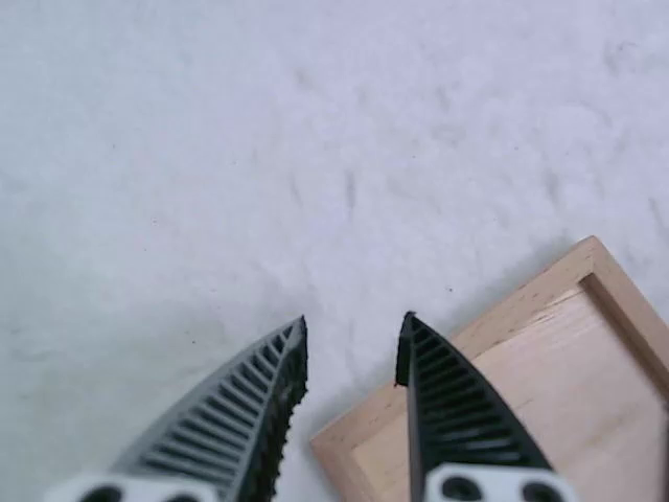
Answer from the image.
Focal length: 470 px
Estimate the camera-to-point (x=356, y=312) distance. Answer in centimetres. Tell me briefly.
Its depth is about 16.5 centimetres.
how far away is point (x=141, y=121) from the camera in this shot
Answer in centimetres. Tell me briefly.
That's 17.9 centimetres.
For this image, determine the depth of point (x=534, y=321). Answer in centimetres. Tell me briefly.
Estimated at 16.4 centimetres.
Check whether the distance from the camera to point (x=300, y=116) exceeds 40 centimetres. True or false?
False
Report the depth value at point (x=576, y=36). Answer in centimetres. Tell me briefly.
Somewhere near 18.8 centimetres.
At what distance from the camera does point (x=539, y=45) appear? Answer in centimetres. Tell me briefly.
18.7 centimetres from the camera.
